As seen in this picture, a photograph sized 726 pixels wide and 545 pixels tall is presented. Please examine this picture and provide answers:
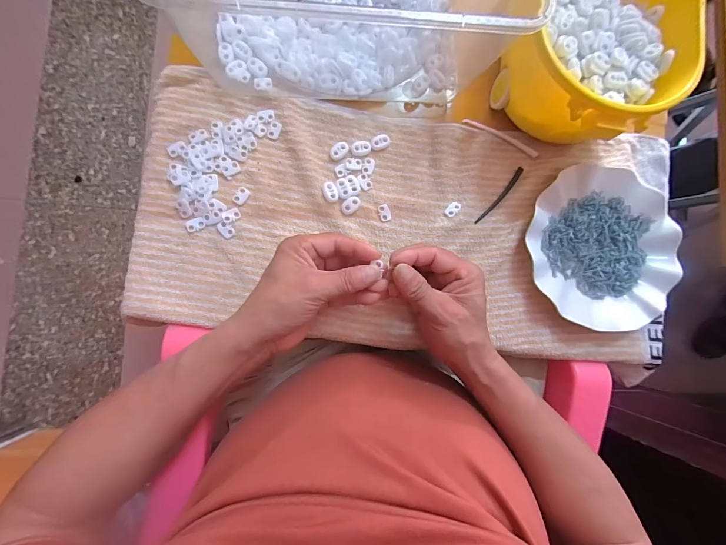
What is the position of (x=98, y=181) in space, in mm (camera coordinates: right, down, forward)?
(-645, -222, 798)

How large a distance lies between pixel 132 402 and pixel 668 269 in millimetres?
566

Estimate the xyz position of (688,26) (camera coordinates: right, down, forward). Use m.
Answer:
(0.314, -0.238, 0.317)

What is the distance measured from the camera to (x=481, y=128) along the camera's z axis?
0.379 meters

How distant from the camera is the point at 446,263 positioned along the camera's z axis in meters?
0.292

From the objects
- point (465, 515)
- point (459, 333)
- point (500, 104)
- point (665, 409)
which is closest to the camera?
point (465, 515)

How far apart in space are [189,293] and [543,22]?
37.9cm

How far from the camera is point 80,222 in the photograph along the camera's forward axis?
0.785 metres

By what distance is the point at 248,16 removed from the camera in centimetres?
34.3

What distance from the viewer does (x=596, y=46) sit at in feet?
1.076

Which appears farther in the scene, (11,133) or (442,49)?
(11,133)

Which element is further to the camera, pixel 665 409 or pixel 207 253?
pixel 665 409

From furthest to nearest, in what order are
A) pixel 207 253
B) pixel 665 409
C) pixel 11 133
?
1. pixel 11 133
2. pixel 665 409
3. pixel 207 253

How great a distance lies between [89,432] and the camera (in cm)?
25.7

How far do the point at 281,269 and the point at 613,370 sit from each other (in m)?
0.448

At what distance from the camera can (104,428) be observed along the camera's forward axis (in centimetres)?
25.9

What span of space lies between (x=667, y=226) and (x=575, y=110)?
208mm

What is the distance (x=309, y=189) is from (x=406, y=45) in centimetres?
18.7

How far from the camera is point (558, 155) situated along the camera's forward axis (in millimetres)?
381

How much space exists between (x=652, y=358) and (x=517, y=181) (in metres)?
0.266

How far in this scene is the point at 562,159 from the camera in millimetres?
383

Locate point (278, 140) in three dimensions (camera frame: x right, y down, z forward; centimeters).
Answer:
(-9.1, -14.2, 35.2)

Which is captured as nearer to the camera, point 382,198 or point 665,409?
point 382,198
